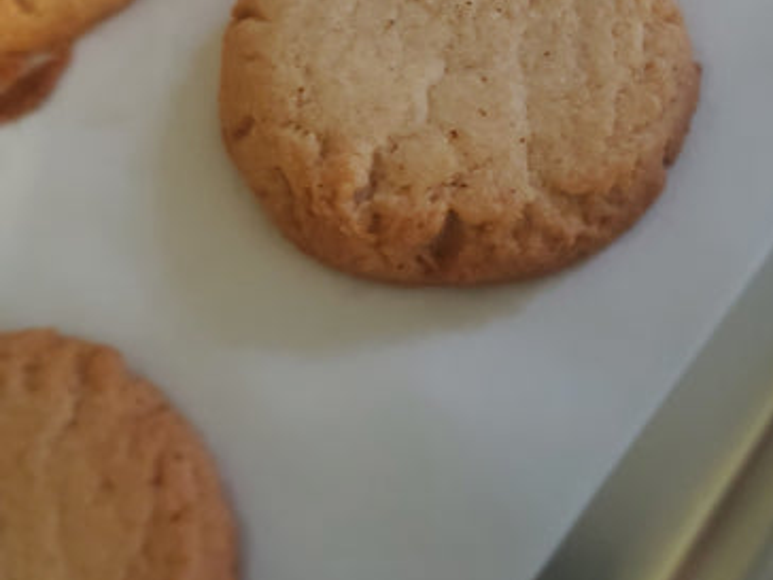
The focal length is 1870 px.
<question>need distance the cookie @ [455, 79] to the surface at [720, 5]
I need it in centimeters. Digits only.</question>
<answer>4.2</answer>
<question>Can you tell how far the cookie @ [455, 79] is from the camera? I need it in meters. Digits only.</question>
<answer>0.252</answer>
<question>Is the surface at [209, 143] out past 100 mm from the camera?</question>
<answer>yes</answer>
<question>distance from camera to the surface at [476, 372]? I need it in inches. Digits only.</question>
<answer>9.4</answer>
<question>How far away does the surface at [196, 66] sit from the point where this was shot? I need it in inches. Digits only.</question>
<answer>10.7</answer>
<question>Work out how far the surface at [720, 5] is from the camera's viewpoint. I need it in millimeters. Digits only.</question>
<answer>266</answer>
